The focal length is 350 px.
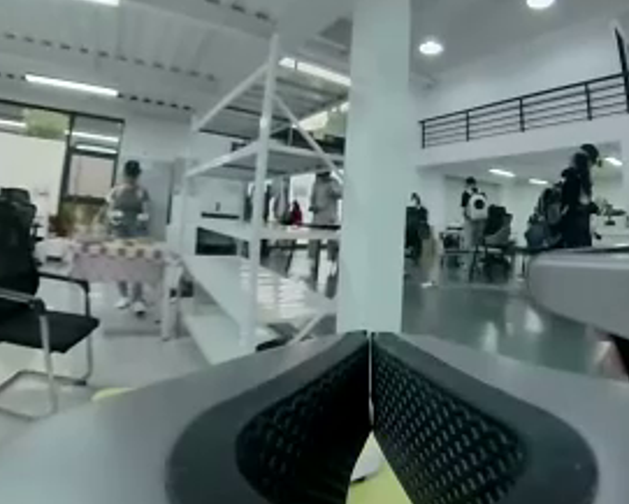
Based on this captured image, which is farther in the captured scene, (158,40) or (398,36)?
(158,40)

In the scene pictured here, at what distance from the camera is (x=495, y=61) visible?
582.5cm

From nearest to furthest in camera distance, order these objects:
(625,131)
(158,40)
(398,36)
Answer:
(398,36) < (158,40) < (625,131)

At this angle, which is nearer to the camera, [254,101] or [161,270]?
[254,101]

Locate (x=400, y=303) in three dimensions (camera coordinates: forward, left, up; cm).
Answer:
(173.2, -41.8, -26.2)

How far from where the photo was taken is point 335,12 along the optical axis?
6.765 ft

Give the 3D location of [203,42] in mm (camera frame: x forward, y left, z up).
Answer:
(3303, 1285, 2186)

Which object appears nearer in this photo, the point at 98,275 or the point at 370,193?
the point at 370,193

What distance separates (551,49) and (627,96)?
1.736m

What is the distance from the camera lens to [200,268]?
2871mm

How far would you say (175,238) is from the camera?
574.1cm

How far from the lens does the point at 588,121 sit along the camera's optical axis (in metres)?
4.590

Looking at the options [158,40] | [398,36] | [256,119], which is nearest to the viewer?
[398,36]

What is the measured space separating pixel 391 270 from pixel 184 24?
3.091 m

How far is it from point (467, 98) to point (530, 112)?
1.493 m

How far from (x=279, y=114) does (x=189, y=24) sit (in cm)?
160.7

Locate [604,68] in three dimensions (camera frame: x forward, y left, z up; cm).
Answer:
(425.9, -507.7, 296.9)

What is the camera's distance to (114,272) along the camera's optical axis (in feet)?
8.944

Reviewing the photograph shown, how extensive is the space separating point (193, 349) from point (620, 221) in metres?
5.584

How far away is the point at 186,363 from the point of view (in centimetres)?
251.3

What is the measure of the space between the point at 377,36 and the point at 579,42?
19.764 feet

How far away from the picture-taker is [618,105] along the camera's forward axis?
4233 mm

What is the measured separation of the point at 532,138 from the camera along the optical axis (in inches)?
213.88
